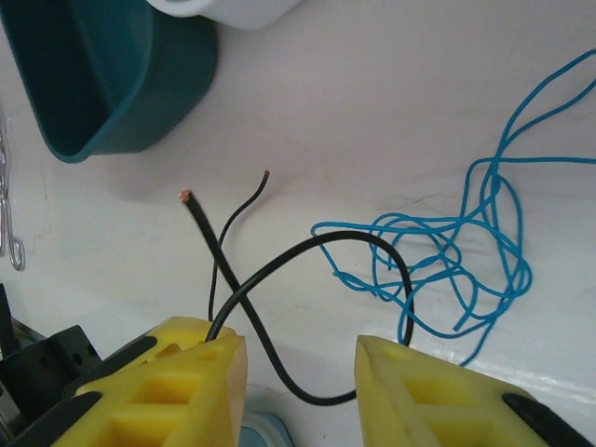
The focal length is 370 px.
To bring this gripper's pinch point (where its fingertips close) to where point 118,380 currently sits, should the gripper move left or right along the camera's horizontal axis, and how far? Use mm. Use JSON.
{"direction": "left", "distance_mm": 35}

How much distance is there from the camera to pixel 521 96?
16.9 cm

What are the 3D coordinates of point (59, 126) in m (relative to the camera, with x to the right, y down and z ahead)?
(-0.196, -0.080, 0.299)

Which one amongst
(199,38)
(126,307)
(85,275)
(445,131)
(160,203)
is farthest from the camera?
(85,275)

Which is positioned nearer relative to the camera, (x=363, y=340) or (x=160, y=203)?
(x=363, y=340)

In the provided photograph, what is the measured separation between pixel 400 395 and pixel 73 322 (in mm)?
489

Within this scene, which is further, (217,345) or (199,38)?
(199,38)

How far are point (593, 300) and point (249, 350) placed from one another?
21.9 cm

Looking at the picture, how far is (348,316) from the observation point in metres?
0.233

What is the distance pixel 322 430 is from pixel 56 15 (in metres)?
0.425

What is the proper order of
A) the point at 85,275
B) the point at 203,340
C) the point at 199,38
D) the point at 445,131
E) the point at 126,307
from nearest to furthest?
the point at 203,340
the point at 445,131
the point at 199,38
the point at 126,307
the point at 85,275

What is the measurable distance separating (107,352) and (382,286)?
0.342 m

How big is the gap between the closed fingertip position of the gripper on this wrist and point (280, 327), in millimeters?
176

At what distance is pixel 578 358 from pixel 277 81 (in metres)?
0.225

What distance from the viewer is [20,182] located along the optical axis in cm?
47.9

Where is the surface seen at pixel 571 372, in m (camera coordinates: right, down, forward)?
(0.129, 0.070, 0.170)

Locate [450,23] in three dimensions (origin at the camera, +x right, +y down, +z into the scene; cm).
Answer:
(7.7, -10.0, 18.1)

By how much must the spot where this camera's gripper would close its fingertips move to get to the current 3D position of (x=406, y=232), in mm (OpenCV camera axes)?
(61, -29, 112)

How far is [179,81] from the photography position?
24.1 centimetres

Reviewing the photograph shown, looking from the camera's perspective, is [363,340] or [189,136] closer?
[363,340]

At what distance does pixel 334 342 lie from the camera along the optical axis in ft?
0.790

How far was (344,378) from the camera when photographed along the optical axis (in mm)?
240

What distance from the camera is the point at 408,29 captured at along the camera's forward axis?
0.630 ft

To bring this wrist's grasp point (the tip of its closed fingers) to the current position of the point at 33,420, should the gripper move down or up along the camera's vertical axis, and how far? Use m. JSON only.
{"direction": "down", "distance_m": 0.053}

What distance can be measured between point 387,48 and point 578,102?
0.309ft

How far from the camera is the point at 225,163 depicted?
27.5cm

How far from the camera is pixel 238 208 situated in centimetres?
26.9
